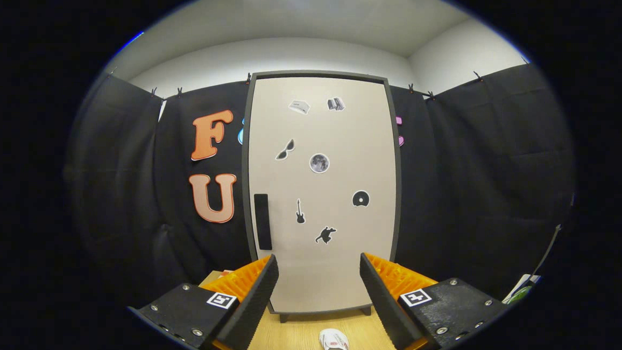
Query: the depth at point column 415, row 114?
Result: 101.0 cm.
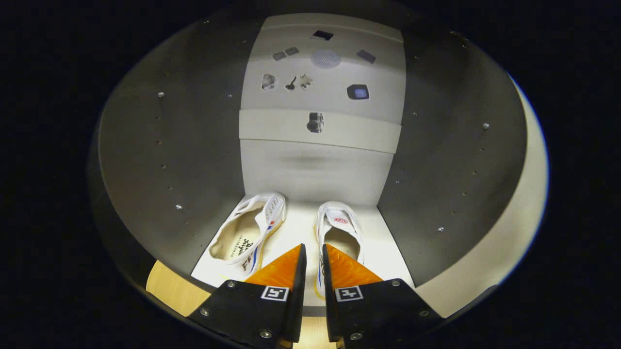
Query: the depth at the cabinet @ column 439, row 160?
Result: 16.9 cm.
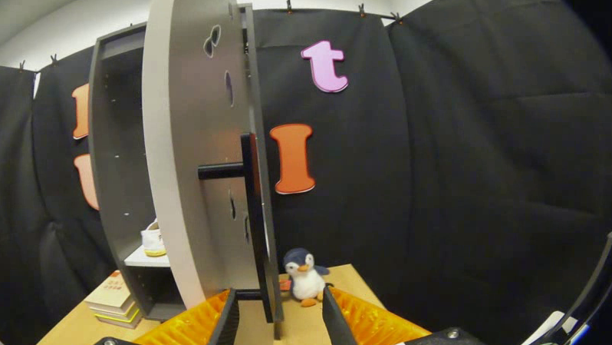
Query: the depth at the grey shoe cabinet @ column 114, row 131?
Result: 46.8 cm.
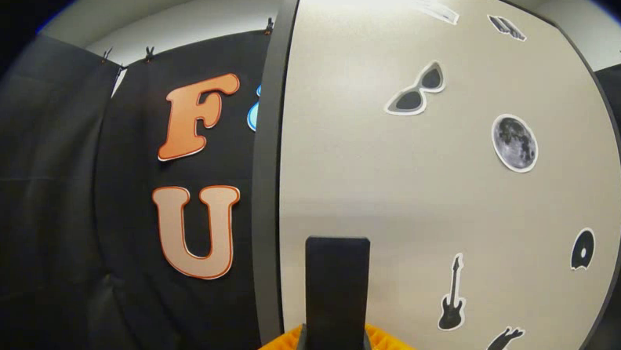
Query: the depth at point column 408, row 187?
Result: 14.8 cm.
